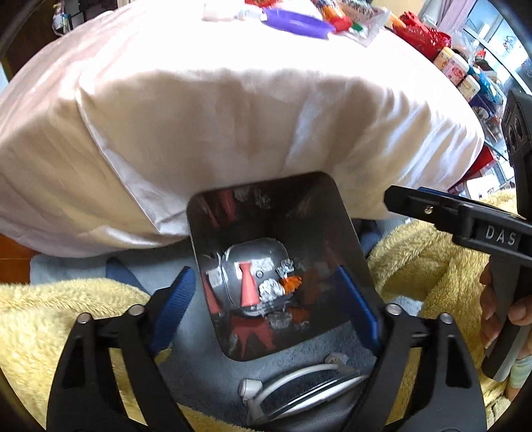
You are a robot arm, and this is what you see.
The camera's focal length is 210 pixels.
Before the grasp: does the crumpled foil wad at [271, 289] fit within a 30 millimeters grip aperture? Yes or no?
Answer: no
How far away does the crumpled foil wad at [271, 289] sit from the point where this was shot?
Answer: Roughly 397 millimeters.
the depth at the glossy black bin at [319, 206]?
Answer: Around 302 millimeters.
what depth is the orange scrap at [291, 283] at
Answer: Looks like 395 millimeters.
